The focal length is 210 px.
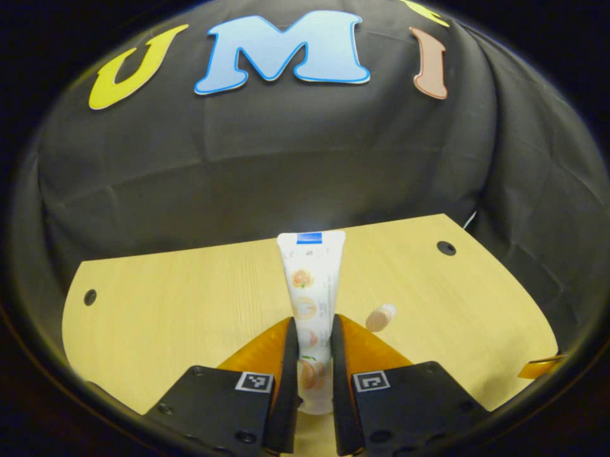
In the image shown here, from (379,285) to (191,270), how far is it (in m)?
0.364

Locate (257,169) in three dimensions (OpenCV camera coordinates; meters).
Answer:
(-0.105, -0.147, 0.415)

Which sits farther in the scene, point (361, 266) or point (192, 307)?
point (361, 266)

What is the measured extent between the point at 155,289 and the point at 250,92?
491mm

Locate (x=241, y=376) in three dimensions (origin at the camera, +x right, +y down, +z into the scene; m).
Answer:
(-0.029, 0.073, 0.062)

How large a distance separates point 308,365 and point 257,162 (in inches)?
16.37

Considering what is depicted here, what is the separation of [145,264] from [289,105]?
511 mm

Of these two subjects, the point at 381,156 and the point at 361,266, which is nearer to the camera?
the point at 361,266

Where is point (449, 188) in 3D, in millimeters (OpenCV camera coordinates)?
(502, -163, 560)

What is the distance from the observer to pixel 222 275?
1.156 ft

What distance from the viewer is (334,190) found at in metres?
0.482

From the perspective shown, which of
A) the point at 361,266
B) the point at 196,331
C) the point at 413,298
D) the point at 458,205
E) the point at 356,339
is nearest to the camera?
the point at 356,339

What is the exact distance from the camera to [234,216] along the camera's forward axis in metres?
0.458

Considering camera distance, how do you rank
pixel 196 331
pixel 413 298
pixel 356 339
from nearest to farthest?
pixel 356 339, pixel 196 331, pixel 413 298

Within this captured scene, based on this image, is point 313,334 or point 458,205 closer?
point 313,334

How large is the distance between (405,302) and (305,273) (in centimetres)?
27.3

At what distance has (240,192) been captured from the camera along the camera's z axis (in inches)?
17.05

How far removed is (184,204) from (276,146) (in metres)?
0.260

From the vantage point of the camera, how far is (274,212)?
479 mm

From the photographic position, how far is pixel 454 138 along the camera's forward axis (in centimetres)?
45.6

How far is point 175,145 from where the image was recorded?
338 mm

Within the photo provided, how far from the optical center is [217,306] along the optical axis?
0.955 feet

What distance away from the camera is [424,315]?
0.863 feet
